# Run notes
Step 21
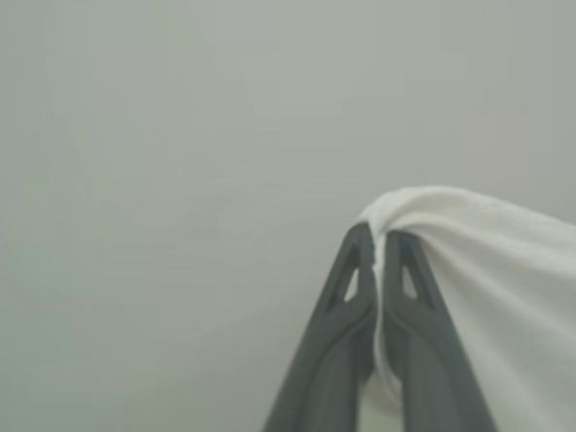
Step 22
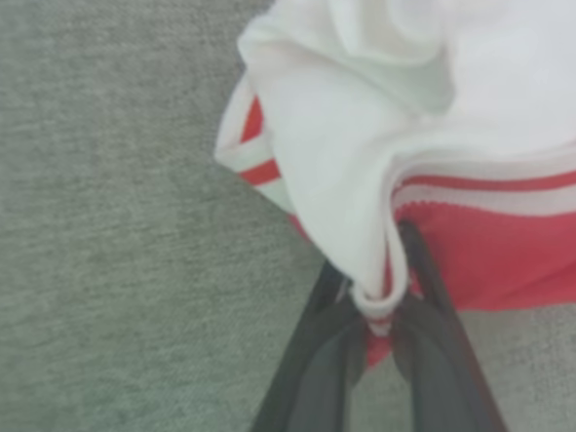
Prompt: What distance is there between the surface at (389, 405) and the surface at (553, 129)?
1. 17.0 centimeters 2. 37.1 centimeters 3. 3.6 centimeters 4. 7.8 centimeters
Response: 4

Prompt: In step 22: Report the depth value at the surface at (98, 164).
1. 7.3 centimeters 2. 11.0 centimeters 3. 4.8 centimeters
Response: 2

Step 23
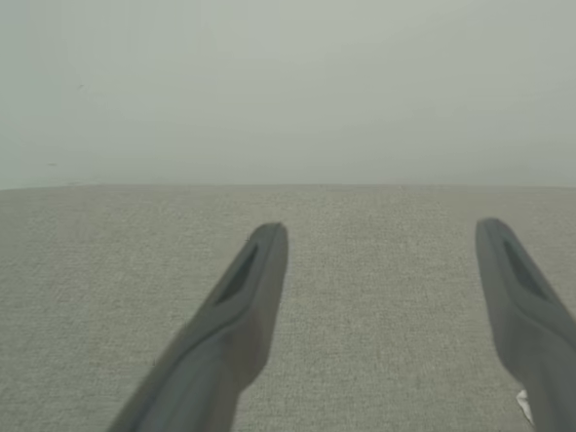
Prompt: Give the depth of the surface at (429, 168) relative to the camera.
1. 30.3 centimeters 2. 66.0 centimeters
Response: 2

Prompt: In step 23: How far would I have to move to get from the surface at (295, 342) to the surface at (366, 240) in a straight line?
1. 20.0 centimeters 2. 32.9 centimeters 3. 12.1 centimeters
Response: 3

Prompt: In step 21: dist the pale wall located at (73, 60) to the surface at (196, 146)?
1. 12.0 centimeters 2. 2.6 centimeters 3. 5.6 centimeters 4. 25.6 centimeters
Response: 1

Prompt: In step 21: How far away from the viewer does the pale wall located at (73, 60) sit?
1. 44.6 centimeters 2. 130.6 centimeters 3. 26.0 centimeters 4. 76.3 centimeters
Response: 1

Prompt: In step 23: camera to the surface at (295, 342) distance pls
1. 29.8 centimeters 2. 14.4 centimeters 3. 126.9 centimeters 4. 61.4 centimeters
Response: 1

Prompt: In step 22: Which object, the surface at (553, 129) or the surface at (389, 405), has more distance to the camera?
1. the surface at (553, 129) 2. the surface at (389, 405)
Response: 2

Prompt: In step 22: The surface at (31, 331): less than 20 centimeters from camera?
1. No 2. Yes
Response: 2

